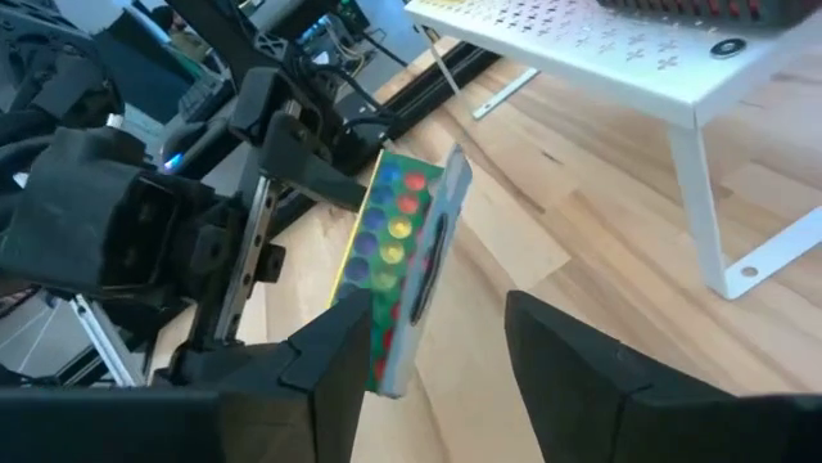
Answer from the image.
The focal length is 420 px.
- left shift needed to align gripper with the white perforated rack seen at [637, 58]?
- no
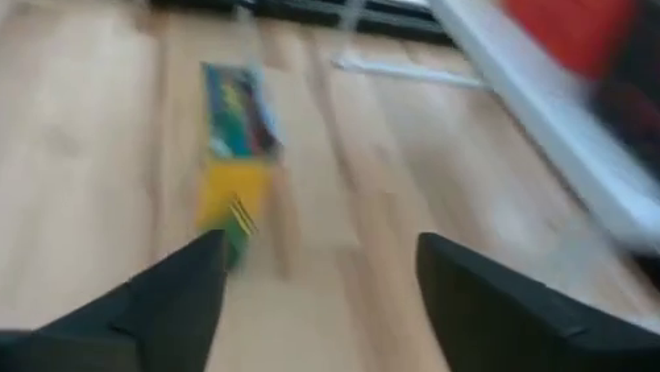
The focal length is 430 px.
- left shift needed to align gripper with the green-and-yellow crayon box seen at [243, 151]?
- yes
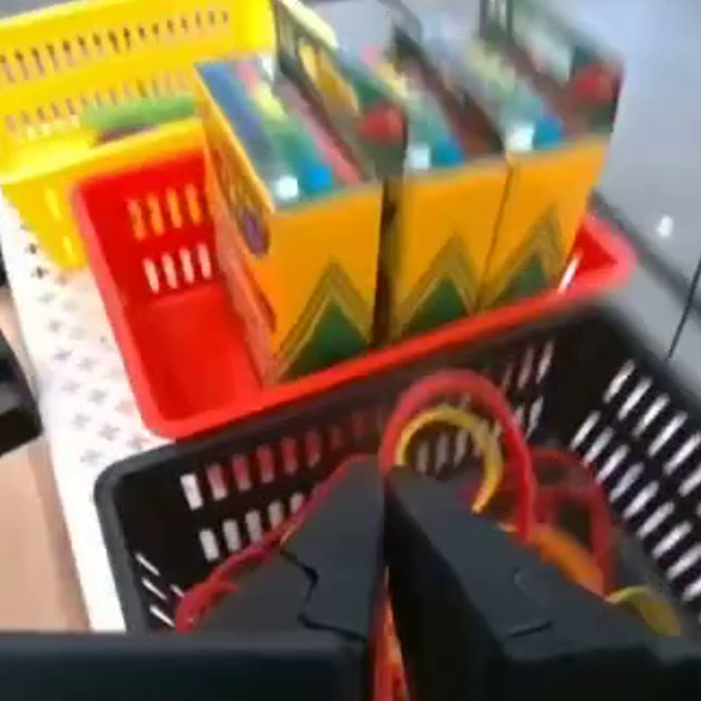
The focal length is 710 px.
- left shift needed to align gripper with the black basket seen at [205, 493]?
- yes
